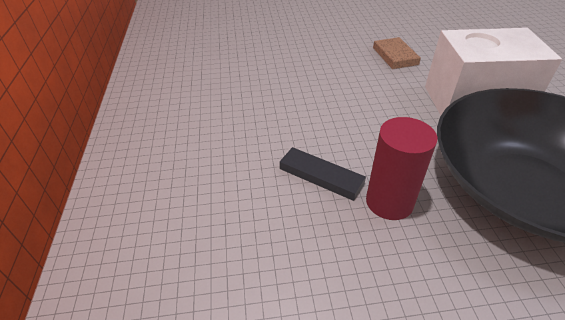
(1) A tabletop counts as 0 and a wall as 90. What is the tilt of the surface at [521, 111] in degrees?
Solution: 51°
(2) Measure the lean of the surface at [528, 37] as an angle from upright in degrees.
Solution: 90°
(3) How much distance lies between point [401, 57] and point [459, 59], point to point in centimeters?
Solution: 12.4 centimeters
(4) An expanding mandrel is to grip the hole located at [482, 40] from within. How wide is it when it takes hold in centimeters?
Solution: 3.4 centimeters
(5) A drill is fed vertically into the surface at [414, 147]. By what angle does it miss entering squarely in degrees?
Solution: 0°
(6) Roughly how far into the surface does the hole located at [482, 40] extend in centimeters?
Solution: 0.5 centimeters
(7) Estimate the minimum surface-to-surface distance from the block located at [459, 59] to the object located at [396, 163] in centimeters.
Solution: 11.8 centimeters
